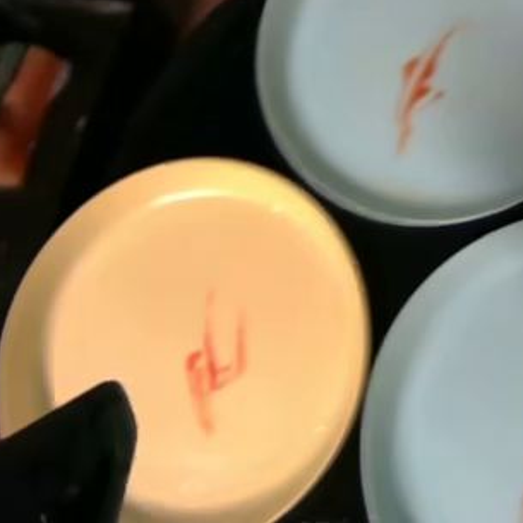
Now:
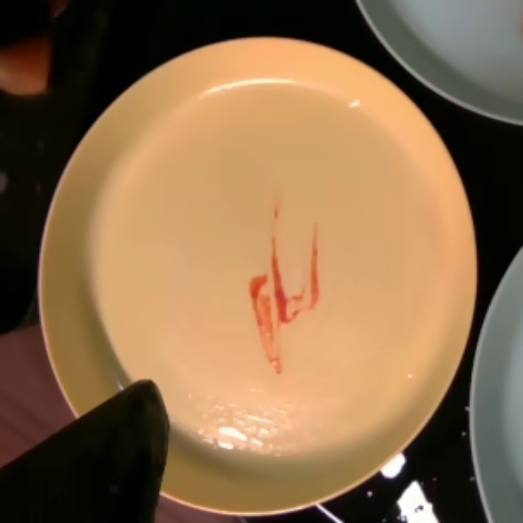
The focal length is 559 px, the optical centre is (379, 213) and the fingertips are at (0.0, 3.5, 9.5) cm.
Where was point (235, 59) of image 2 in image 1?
[181, 175]
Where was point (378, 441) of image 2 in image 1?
[293, 485]
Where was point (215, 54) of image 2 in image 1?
[163, 171]
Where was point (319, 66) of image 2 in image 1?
[248, 180]
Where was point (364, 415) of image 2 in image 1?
[282, 464]
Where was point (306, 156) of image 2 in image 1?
[236, 251]
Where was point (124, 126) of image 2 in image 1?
[85, 229]
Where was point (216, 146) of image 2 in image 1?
[162, 245]
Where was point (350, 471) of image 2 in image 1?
[268, 512]
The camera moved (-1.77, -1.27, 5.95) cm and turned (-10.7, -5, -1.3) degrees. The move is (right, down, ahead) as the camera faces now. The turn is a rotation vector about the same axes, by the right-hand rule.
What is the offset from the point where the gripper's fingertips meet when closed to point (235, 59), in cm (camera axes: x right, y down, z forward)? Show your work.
In image 1: (181, 175)
Lens distortion: small
With the camera's turn undone = (181, 175) rotated by (10.7, 5, 1.3) degrees = (231, 66)
Parallax in y = 66 - 59 = 7 px, too small to triangulate
Depth ≈ 23.2 cm
Right of the camera = (x - centre x) · depth / focal length = (235 - 379) · 23.2 / 559 = -6.0 cm
Down from the camera = (y - centre y) · depth / focal length = (59 - 213) · 23.2 / 559 = -6.4 cm
Offset = (right, down, depth) - fingertips = (-6.0, -6.4, 23.2) - (0.0, 3.5, 9.5) = (-6.0, -9.9, 13.7) cm
If I closed now, would that point be between the fingertips? no
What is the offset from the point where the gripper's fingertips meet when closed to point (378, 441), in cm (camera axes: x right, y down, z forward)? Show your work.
In image 1: (293, 485)
Lens distortion: small
With the camera's turn undone = (293, 485) rotated by (10.7, 5, 1.3) degrees = (342, 362)
Parallax in y = 362 - 441 = -79 px
Pixels from centre = 362 - 213 = 149 px
Depth = (focal length · move down - pixels from centre · move ahead) / parallax = (559 · (-1.27) - 149 · 5.95) / (-79) = (-709.93 - 886.55) / (-79) = -1596.48 / (-79) = 20.2 cm
Right of the camera = (x - centre x) · depth / focal length = (378 - 379) · 20.2 / 559 = 0.0 cm
Down from the camera = (y - centre y) · depth / focal length = (441 - 213) · 20.2 / 559 = 8.2 cm
Offset = (right, down, depth) - fingertips = (0.0, 8.2, 20.2) - (0.0, 3.5, 9.5) = (0.0, 4.7, 10.7) cm
If I closed now, would that point be between the fingertips? no
